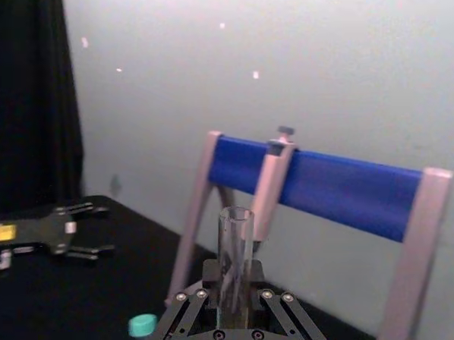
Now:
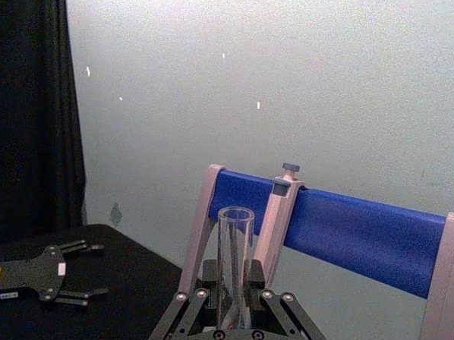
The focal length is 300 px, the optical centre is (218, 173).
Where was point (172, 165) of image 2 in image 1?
[171, 135]
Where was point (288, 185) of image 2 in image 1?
[283, 146]
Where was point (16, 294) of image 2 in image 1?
[29, 249]
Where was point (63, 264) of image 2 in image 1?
[71, 223]
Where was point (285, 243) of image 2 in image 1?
[279, 201]
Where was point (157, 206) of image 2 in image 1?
[156, 176]
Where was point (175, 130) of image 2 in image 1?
[174, 101]
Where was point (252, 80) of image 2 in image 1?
[250, 50]
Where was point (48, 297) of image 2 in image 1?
[59, 251]
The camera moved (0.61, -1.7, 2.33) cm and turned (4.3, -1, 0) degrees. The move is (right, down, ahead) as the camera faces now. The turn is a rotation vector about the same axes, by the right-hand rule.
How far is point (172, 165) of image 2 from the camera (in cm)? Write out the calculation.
Same point in image 1: (171, 135)
Lens distortion: small
With the camera's turn undone = (171, 135) rotated by (-4.3, 1, 0) degrees = (177, 158)
Parallax in y = 158 - 165 = -7 px, too small to triangulate
Estimated depth ≈ 65.2 cm
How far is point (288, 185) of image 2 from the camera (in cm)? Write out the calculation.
Same point in image 1: (283, 146)
Lens distortion: small
With the camera's turn undone = (283, 146) rotated by (-4.3, 1, 0) degrees = (288, 169)
Parallax in y = 169 - 185 = -16 px
Pixels from centre = 169 - 173 = -4 px
Depth = (focal length · move down - pixels from centre · move ahead) / parallax = (300 · (-1.7) - (-4) · 2.33) / (-16) = (-510 - (-9.32)) / (-16) = -500.68 / (-16) = 31.3 cm
